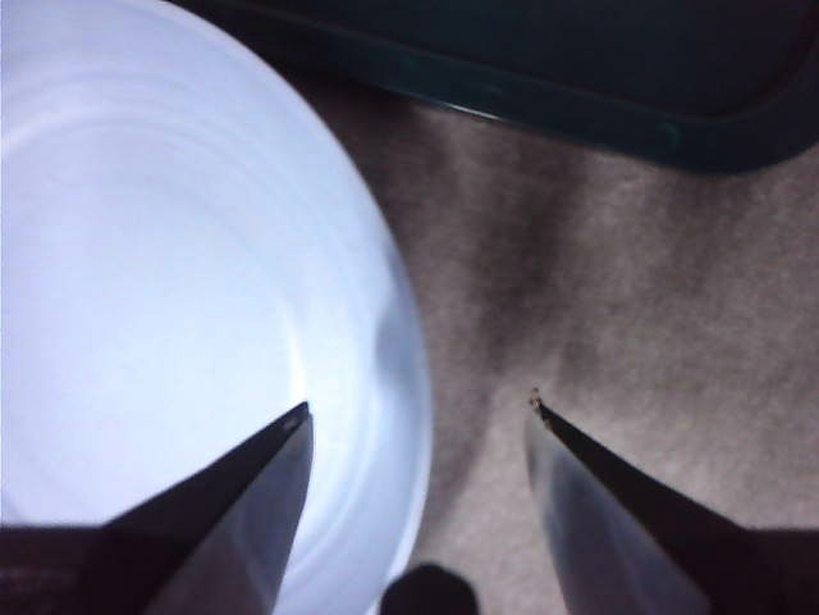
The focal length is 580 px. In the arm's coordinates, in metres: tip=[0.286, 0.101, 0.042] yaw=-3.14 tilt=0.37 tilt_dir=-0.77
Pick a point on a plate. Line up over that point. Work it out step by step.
Plate: pixel (206, 278)
Spot straight below the gripper: (454, 404)
Gap right in the image ≈ -0.071 m
Gap up in the image ≈ 0.031 m
Image right, in the arm's axes = (cos(yaw), sin(yaw)) = (cos(-3.14), sin(-3.14)) = (-1.000, -0.002)
Image up, in the arm's axes = (-sin(yaw), cos(yaw)) = (0.002, -1.000)
Move = gap right · image right + gap up · image up = -0.071 · (-1.000, -0.002) + 0.031 · (0.002, -1.000) = (0.071, -0.031) m
Goal = tip + move = (0.286, 0.101) + (0.071, -0.031) = (0.357, 0.070) m
Length of the move = √(0.071² + (-0.031)²) = 0.077 m
Lined up to begin with (within 0.02 m)? 0.077 ≥ 0.02, so no
